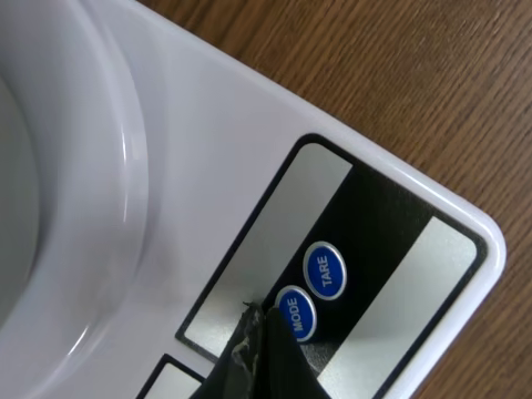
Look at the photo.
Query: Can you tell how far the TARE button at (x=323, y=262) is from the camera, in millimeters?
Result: 94 mm.
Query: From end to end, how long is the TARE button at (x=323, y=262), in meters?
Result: 0.015 m.
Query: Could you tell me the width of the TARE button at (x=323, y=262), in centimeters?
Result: 1.1 cm.
